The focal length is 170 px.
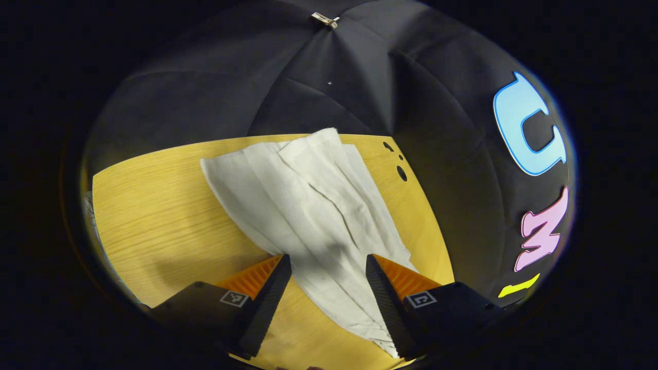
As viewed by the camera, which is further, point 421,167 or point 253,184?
point 421,167

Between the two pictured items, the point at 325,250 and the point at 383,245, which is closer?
the point at 325,250

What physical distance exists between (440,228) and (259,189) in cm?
65.5

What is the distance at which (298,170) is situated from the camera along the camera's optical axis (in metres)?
0.19

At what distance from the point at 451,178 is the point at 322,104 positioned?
513 millimetres

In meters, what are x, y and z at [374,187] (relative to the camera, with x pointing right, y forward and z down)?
(0.085, 0.300, -0.002)

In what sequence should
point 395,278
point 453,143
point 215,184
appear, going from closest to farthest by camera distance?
point 395,278 → point 215,184 → point 453,143

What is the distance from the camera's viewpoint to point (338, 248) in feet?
0.57

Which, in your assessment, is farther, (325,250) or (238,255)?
(325,250)

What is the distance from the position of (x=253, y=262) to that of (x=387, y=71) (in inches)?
24.03

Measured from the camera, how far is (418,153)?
0.52m

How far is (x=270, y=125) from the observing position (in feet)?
1.68

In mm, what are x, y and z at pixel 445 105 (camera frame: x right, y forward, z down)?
(336, 327, -270)

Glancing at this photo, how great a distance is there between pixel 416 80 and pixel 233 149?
0.54 metres

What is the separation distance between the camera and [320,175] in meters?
0.21

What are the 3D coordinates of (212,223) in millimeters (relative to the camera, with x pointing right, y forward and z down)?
(-102, 114, 35)

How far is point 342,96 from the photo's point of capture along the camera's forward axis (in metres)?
0.47

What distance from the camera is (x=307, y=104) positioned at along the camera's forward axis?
48.4 centimetres

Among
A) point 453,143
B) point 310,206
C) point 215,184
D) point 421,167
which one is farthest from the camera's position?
point 421,167

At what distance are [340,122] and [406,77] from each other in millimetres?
307

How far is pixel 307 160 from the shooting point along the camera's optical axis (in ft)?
0.69

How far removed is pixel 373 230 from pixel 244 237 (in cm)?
16.9

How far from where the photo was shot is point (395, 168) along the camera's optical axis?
17.67 inches
